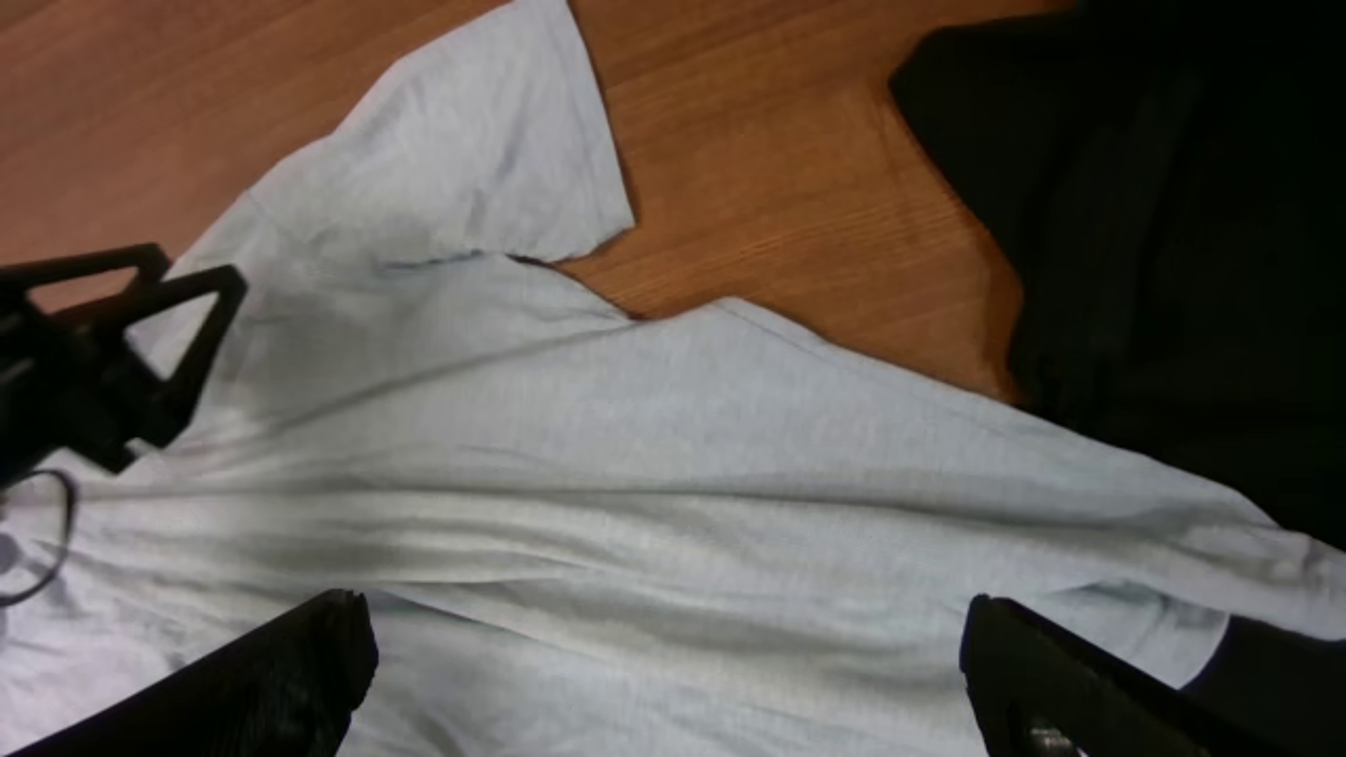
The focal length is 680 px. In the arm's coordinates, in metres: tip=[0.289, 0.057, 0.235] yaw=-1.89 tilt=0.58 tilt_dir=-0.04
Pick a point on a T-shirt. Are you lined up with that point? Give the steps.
T-shirt: at (669, 522)
Going straight down, the gripper lands at: (757, 512)
Gap right in the image ≈ -0.043 m
Gap up in the image ≈ -0.006 m
Image right, in the arm's axes = (cos(yaw), sin(yaw)) = (cos(-1.89), sin(-1.89)) = (-0.314, -0.949)
Image up, in the arm's axes = (-sin(yaw), cos(yaw)) = (0.949, -0.314)
Move = gap right × image right + gap up × image up = -0.043 × (-0.314, -0.949) + (-0.006) × (0.949, -0.314) = (0.008, 0.043) m
Target = tip + move = (0.289, 0.057) + (0.008, 0.043) = (0.297, 0.100) m
Length of the move = √(0.008² + 0.043²) = 0.044 m
Lined up (within 0.02 m)? 0.044 ≥ 0.02, so no
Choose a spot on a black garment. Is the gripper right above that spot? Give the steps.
Black garment: at (1128, 123)
Going straight down, the gripper lands at: (757, 512)
Gap right in the image ≈ 0.173 m
Gap up in the image ≈ 0.180 m
Image right, in the arm's axes = (cos(yaw), sin(yaw)) = (cos(-1.89), sin(-1.89)) = (-0.314, -0.949)
Image up, in the arm's axes = (-sin(yaw), cos(yaw)) = (0.949, -0.314)
Move = gap right × image right + gap up × image up = 0.173 × (-0.314, -0.949) + 0.180 × (0.949, -0.314) = (0.116, -0.221) m
Target = tip + move = (0.289, 0.057) + (0.116, -0.221) = (0.405, -0.164) m
Length of the move = √(0.116² + (-0.221)²) = 0.250 m
Lined up (within 0.02 m)? 0.250 ≥ 0.02, so no
